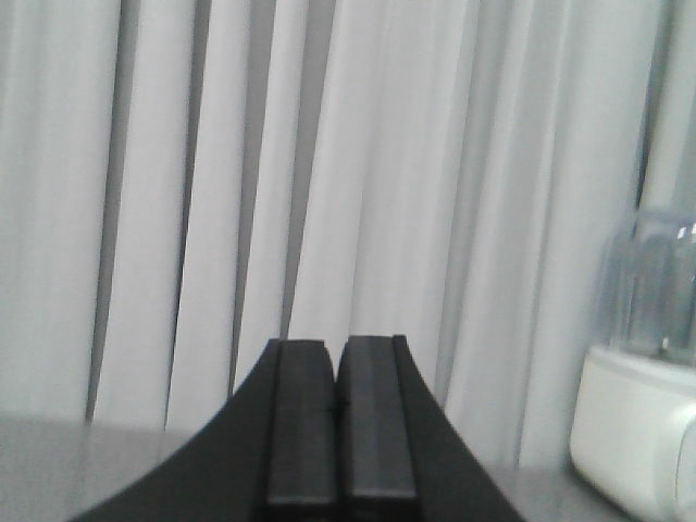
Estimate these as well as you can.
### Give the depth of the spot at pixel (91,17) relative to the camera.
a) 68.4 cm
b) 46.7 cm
a)

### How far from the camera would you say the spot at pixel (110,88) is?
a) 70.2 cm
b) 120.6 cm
a)

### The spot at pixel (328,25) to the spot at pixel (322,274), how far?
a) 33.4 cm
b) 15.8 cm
a)

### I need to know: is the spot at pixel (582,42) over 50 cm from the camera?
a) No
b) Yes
b)

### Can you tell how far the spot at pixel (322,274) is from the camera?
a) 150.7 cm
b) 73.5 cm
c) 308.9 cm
b)

